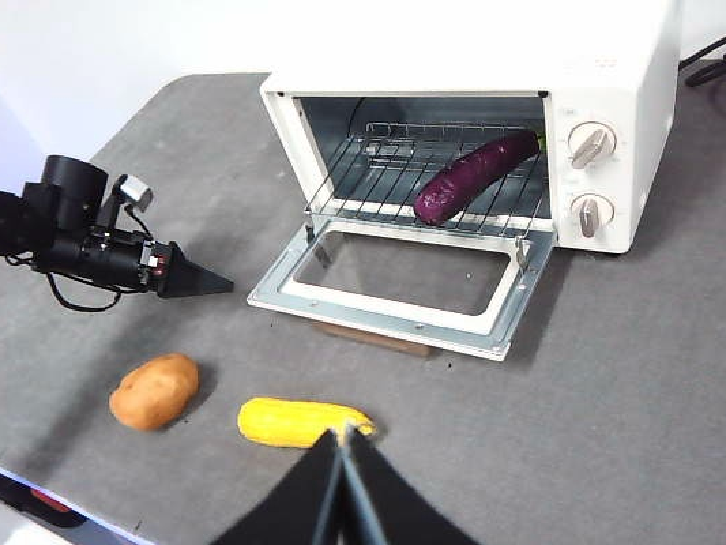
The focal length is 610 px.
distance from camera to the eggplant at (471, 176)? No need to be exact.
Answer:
Roughly 57 cm.
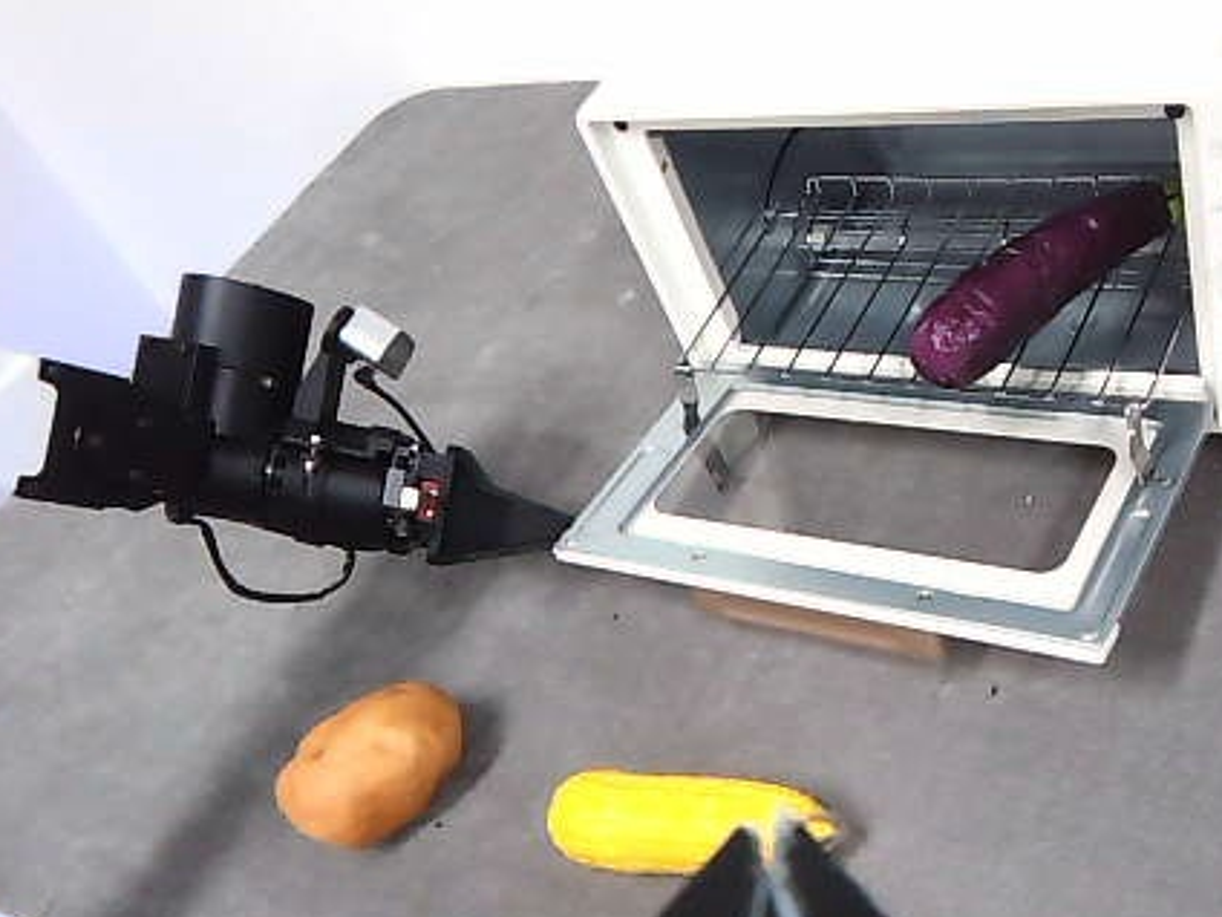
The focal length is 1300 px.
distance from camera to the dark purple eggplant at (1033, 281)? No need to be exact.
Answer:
Roughly 58 cm.
